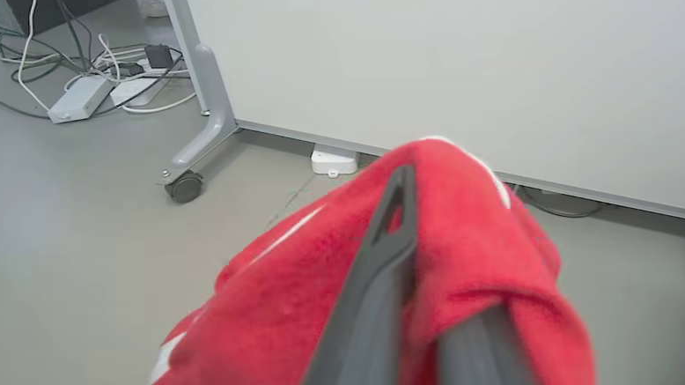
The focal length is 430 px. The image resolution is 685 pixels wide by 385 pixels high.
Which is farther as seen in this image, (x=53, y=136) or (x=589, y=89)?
(x=53, y=136)

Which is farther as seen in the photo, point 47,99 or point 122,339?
point 47,99

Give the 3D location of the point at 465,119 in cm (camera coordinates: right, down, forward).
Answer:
(20.0, -12.0, 68.2)

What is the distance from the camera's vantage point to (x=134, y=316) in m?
0.712

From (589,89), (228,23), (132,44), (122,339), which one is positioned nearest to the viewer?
(589,89)

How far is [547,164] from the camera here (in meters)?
0.664

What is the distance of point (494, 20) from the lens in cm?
55.4

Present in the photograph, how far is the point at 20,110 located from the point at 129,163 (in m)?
0.474

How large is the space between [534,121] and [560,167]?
0.097 meters

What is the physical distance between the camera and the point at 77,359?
2.203 ft

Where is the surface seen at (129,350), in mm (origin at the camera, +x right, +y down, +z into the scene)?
(-291, 217, 671)

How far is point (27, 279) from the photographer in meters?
0.797

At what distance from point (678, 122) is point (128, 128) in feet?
3.758

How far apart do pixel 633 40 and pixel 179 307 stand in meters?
0.747

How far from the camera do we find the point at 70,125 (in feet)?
3.795

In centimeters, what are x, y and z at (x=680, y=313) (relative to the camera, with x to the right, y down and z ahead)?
(49.2, 18.3, 56.4)

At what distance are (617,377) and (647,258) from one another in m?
0.229

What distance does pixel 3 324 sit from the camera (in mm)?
734

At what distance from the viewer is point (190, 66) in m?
0.956

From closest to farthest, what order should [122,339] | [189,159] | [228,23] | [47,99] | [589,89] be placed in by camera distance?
[589,89]
[122,339]
[228,23]
[189,159]
[47,99]

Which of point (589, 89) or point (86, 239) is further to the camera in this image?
point (86, 239)

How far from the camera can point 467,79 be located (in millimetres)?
632

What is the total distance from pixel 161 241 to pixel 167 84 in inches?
24.36
